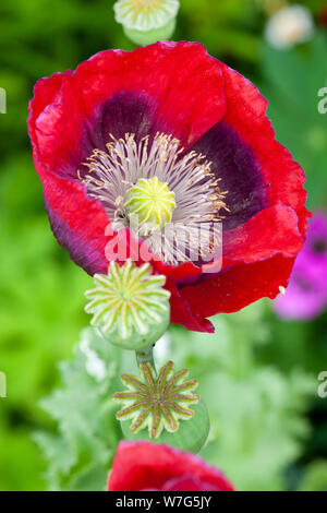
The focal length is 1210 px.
Measured along its longest side, the poppy flower center seen at (158, 194) is about 5.3 centimeters.
Width-wise, the red poppy flower seen at (185, 159) comes in at 10.2 centimeters.
The pale yellow-green stigma disc seen at (149, 203) has a width of 1.7 centimeters.
The physical width of the green seed pod seen at (162, 408) comes out to 3.1 centimeters.
The camera is separated from the red poppy petal seen at (118, 72) by 40.0 centimeters.
The longest measurement of the red poppy petal seen at (118, 72) is around 6.6 centimeters.
